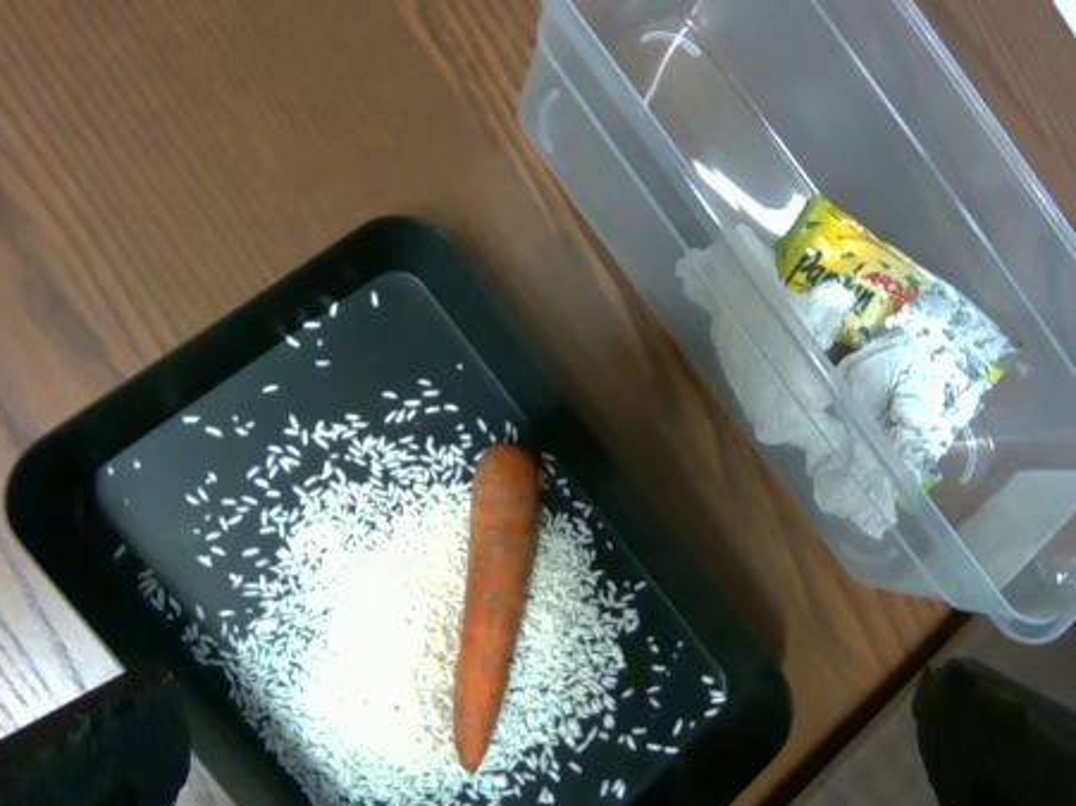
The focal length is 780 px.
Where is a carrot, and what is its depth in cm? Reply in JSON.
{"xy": [506, 480], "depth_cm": 31.4}
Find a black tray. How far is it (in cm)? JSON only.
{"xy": [82, 499], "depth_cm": 29.9}
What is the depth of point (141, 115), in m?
0.32
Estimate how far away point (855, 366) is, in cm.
35.4
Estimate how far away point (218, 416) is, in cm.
31.4
